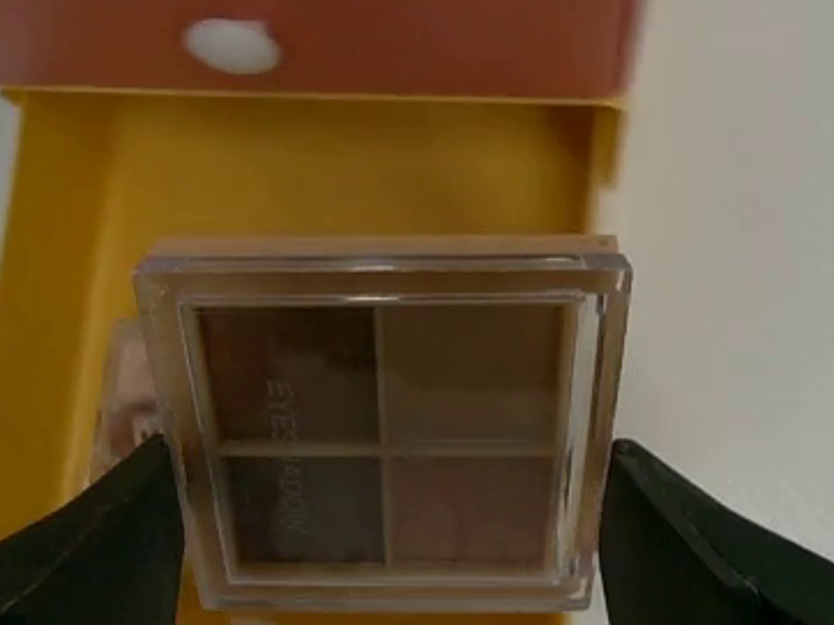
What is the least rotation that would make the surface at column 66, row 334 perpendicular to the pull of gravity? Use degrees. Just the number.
90

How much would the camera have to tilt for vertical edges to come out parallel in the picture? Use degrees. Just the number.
74

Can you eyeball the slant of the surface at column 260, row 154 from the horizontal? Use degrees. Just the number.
1

